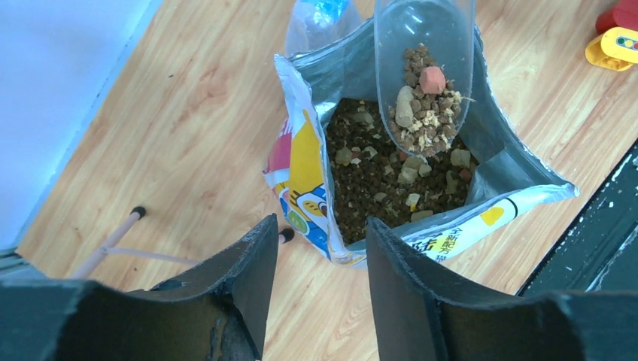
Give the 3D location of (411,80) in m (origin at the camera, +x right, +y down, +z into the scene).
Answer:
(0.056, -0.067, 0.208)

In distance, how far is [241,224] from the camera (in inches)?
20.33

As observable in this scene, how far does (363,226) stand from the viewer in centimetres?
36.3

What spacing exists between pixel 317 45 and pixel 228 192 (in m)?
0.30

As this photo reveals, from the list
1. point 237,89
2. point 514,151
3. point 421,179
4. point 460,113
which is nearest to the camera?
point 460,113

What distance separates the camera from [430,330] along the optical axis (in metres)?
0.06

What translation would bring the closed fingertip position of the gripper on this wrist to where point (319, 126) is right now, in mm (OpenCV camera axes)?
(-2, -54, 62)

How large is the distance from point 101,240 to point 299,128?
1.593 feet

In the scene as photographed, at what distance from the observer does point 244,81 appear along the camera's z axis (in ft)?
1.67

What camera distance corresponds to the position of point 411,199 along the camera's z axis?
355 mm

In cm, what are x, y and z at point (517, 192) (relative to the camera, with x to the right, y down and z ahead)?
(12.4, 0.5, 20.7)

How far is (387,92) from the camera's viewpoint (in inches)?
8.28

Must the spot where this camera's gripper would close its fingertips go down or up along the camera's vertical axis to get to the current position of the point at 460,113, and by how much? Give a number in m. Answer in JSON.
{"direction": "up", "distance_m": 0.061}

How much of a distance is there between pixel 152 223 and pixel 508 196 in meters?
0.52

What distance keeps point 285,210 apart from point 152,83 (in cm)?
34.8

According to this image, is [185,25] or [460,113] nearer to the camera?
[460,113]

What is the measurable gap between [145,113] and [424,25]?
0.48 metres

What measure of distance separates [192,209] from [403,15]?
0.44m

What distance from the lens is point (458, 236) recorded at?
24.3cm

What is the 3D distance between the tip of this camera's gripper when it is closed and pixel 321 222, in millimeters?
172

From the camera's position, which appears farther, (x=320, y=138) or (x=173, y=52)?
(x=173, y=52)

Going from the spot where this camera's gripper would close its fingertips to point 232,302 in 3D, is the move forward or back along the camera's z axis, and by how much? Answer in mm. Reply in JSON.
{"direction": "back", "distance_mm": 77}

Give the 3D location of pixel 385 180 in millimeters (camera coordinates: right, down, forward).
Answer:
(71, -4, 382)

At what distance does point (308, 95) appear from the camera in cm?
20.6

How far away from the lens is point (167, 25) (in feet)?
1.71

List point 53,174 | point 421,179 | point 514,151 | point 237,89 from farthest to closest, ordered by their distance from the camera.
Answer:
point 53,174
point 237,89
point 421,179
point 514,151

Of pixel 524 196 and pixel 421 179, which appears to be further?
pixel 421 179
